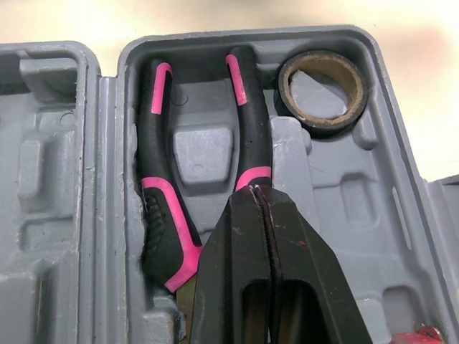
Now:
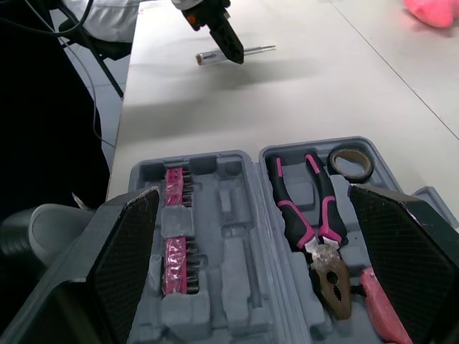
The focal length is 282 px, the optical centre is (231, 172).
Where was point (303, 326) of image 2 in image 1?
out of view
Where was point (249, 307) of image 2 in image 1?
out of view
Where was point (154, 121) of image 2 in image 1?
out of view
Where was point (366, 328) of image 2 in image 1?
out of view
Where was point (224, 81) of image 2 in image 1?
out of view
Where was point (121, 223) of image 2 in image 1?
on the gripper
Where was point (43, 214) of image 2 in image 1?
out of view
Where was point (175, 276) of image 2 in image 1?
out of view
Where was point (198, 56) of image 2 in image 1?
out of view
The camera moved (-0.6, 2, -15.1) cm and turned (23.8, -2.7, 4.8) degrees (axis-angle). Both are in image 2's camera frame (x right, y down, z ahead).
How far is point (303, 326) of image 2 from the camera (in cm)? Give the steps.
Match in image 1: out of view, so can't triangulate
Estimated depth: about 18.5 cm
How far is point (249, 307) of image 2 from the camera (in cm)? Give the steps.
Match in image 1: out of view, so can't triangulate
Estimated depth: about 20.3 cm
